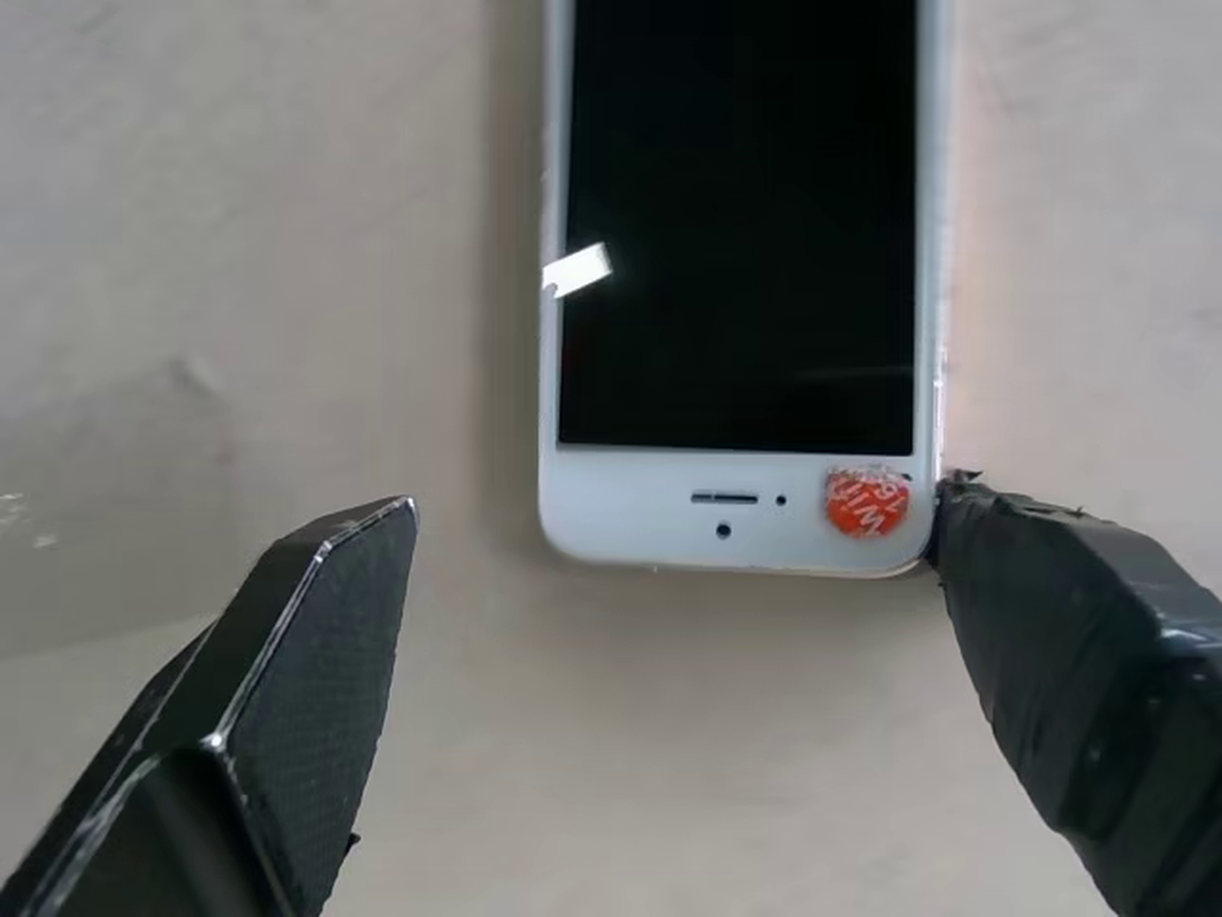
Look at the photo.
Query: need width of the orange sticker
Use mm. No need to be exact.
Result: 11 mm
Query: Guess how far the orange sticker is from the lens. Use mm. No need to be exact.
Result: 103 mm
